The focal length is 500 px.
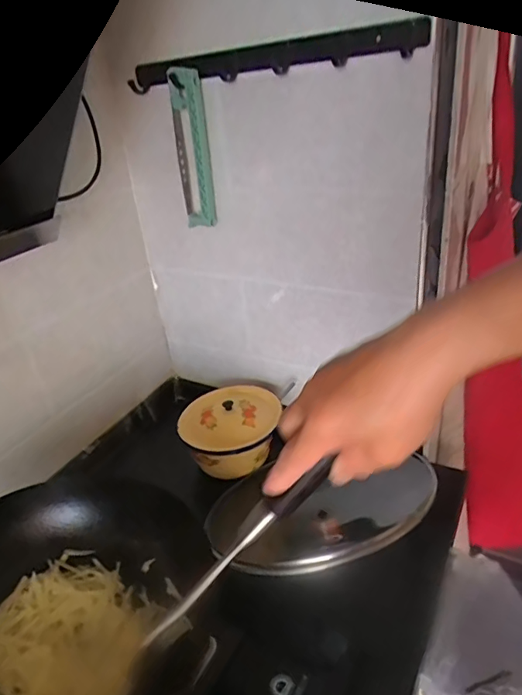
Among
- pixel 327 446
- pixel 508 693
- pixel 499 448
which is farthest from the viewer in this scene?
pixel 499 448

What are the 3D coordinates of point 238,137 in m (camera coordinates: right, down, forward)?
(-0.031, -0.296, 0.711)

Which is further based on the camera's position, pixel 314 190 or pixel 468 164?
pixel 468 164

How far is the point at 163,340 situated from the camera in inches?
39.15

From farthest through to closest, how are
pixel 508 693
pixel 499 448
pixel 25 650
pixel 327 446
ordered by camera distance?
1. pixel 499 448
2. pixel 508 693
3. pixel 25 650
4. pixel 327 446

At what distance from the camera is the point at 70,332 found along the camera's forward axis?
79.6 cm

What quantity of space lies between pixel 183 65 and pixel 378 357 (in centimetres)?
61.2

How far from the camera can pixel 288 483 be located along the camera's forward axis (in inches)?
12.77

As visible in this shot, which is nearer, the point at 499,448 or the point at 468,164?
the point at 468,164

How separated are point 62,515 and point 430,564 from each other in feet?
1.544

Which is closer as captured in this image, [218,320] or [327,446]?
[327,446]

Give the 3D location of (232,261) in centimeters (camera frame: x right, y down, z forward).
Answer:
(-4.6, -14.0, 81.5)

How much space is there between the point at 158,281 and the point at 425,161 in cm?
49.6

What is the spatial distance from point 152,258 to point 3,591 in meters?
0.559

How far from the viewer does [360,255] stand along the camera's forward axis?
2.313 feet

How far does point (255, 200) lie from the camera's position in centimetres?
74.1

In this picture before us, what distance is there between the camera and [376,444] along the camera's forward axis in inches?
11.24

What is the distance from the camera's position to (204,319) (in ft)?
2.950

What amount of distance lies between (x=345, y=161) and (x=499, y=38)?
287mm

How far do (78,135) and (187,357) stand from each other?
433mm

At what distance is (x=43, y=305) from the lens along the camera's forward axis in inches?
29.24

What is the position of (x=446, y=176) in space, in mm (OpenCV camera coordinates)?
(230, -212, 625)

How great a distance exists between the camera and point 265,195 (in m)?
0.730
